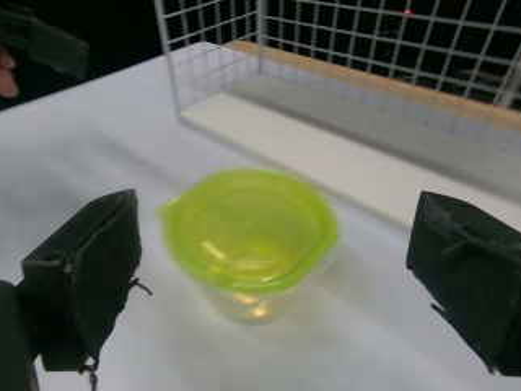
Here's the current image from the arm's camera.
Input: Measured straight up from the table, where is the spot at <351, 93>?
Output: 16 millimetres
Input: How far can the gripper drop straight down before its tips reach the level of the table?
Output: 140 millimetres
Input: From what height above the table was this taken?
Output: 220 millimetres
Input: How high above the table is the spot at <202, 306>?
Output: 0 millimetres
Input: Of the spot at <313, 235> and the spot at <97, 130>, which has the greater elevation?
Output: the spot at <313, 235>
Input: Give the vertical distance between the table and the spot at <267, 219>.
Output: 55 millimetres
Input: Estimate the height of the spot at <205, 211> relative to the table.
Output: 57 millimetres
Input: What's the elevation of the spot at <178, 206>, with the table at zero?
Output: 63 millimetres
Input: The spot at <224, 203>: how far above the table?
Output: 56 millimetres
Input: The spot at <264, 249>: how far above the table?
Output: 56 millimetres
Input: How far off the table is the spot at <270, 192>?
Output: 58 millimetres
